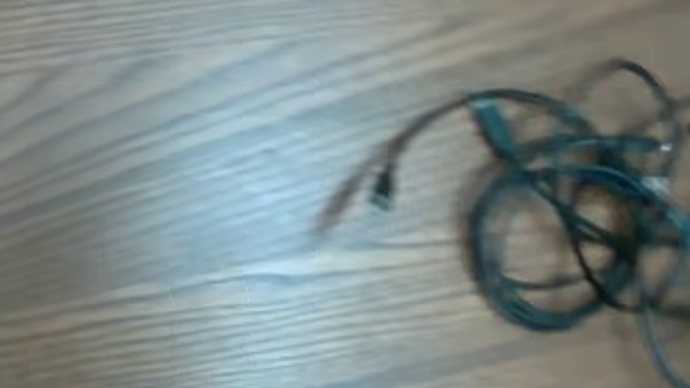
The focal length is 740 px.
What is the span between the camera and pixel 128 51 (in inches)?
15.39

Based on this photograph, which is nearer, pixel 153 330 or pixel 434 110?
pixel 153 330

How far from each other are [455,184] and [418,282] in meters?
0.061

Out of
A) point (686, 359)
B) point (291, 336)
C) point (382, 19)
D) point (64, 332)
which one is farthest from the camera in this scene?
point (686, 359)

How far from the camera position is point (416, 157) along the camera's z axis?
0.428 metres

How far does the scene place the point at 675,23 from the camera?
0.480m

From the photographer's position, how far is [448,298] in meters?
0.427

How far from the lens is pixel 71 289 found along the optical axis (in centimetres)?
37.4

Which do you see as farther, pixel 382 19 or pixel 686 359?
pixel 686 359

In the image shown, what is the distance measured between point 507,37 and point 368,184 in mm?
126

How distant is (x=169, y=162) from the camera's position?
0.392 meters

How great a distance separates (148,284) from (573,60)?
11.26 inches

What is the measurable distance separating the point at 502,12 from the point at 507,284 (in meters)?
0.163

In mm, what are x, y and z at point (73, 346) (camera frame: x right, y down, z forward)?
(-140, 78, 373)

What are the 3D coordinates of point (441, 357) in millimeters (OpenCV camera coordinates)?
(55, 94, 423)

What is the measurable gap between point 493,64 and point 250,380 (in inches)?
9.10

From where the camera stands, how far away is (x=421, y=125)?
43.1 centimetres

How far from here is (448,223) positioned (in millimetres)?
430

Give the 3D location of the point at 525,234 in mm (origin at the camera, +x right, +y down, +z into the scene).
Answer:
(107, 24, 442)

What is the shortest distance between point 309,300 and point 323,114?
0.104m

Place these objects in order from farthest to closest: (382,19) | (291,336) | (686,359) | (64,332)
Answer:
1. (686,359)
2. (382,19)
3. (291,336)
4. (64,332)

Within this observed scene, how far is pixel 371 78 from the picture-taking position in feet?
1.395

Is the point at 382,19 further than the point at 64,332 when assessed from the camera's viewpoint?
Yes
